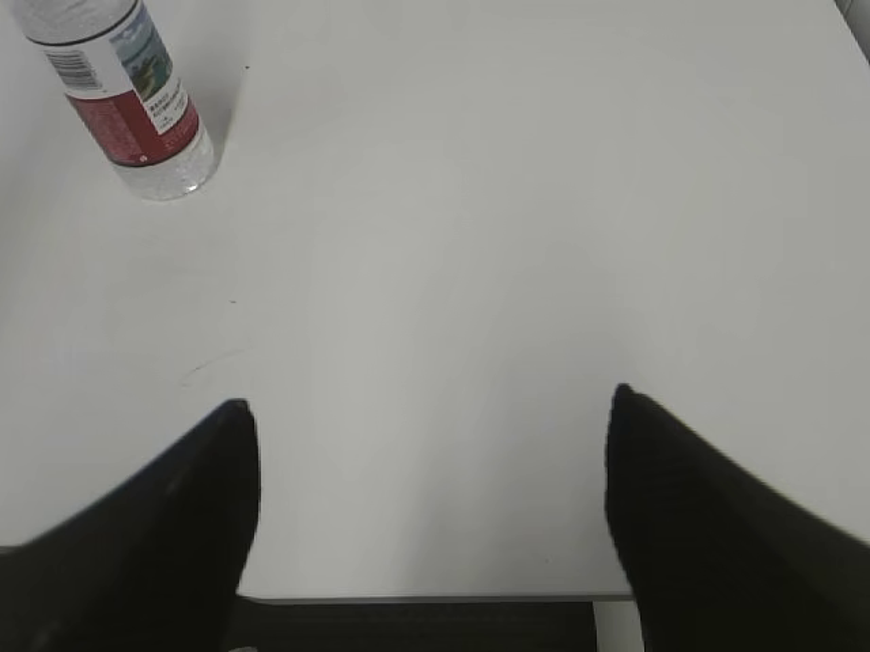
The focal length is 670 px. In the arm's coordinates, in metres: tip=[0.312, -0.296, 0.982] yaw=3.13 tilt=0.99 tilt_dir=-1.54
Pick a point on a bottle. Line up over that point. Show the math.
Bottle: at (129, 95)
Going straight down, the gripper lands at: (461, 612)
Gap right in the picture ≈ -0.175 m
Gap up in the picture ≈ 0.264 m
Picture right, in the arm's axes = (cos(yaw), sin(yaw)) = (cos(3.13), sin(3.13)) = (-1.000, 0.012)
Picture up, in the arm's axes = (-sin(yaw), cos(yaw)) = (-0.012, -1.000)
Move = gap right × picture right + gap up × picture up = -0.175 × (-1.000, 0.012) + 0.264 × (-0.012, -1.000) = (0.172, -0.266) m
New position = tip + move = (0.312, -0.296) + (0.172, -0.266) = (0.484, -0.562) m
Length of the move = √(0.172² + (-0.266)²) = 0.317 m
Already lined up (within 0.02 m)? 0.317 ≥ 0.02, so no
